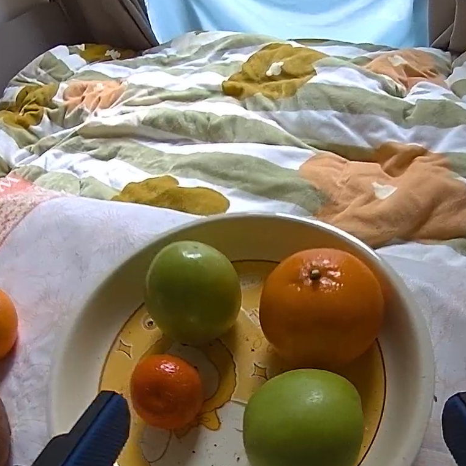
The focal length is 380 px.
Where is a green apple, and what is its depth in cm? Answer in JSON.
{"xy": [193, 290], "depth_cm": 17.9}
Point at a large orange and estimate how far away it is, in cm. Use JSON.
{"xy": [319, 305], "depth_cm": 16.1}
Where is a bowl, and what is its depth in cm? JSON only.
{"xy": [411, 311], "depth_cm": 17.4}
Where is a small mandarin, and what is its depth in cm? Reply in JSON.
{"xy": [166, 392], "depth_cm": 16.2}
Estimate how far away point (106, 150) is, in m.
0.752
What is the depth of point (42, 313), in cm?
24.7
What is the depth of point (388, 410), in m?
0.169
